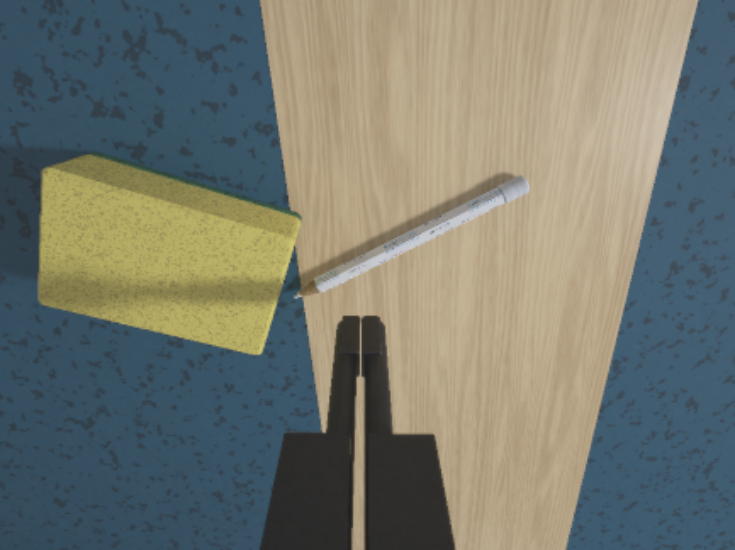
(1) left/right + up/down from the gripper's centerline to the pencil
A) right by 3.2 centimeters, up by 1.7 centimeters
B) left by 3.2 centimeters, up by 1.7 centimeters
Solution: A
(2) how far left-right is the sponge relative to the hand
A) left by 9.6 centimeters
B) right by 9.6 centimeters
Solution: A
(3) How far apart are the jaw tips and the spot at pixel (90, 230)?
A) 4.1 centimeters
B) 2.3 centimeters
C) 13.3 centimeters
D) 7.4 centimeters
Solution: C
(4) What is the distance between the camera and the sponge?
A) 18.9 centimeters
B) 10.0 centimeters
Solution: A
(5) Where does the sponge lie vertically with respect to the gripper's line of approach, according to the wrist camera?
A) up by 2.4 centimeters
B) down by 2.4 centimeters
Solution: A
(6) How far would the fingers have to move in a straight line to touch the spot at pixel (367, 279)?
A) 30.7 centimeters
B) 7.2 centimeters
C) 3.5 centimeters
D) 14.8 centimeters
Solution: B
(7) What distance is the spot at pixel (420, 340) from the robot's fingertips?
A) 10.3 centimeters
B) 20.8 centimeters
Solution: A
